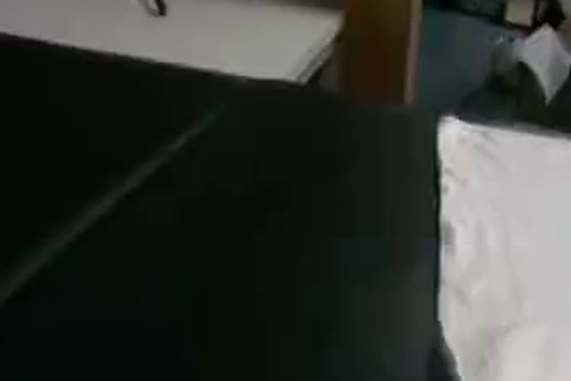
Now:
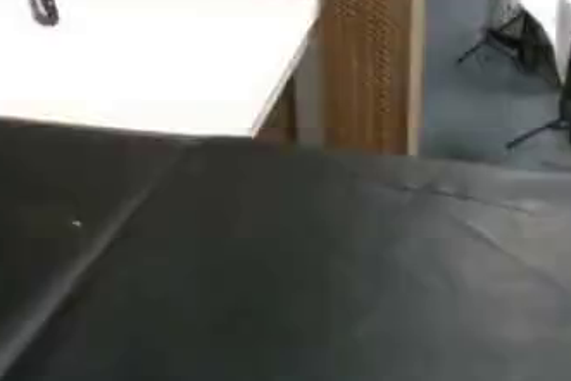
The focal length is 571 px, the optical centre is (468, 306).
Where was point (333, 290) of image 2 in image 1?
[340, 145]
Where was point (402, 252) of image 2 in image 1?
[382, 136]
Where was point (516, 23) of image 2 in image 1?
[514, 72]
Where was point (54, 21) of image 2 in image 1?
[163, 14]
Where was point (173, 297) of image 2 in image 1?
[253, 137]
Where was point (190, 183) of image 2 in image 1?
[259, 96]
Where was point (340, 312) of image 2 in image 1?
[343, 152]
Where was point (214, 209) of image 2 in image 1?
[273, 108]
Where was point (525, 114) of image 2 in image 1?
hidden
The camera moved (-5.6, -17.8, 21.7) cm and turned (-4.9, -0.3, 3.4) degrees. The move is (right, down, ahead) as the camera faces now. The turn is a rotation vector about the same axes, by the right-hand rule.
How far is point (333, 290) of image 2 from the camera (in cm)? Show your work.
In image 1: (340, 145)
Lens distortion: small
Without the rotation = (340, 145) rotated by (4.9, 0.3, -3.4) degrees = (329, 99)
Shift in y = 99 - 290 = -191 px
Pixels from centre = 99 - 306 = -207 px
Depth = (focal length · move down - pixels from centre · move ahead) / shift = (571 · (-17.8) - (-207) · 21.7) / (-191) = (-10163.8 - (-4491.9)) / (-191) = -5671.9 / (-191) = 29.7 cm
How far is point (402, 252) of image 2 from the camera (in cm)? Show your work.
In image 1: (382, 136)
Lens distortion: small
Without the rotation = (382, 136) rotated by (4.9, 0.3, -3.4) degrees = (371, 87)
Shift in y = 87 - 252 = -165 px
Pixels from centre = 87 - 306 = -219 px
Depth = (focal length · move down - pixels from centre · move ahead) / shift = (571 · (-17.8) - (-219) · 21.7) / (-165) = (-10163.8 - (-4752.3)) / (-165) = -5411.5 / (-165) = 32.8 cm
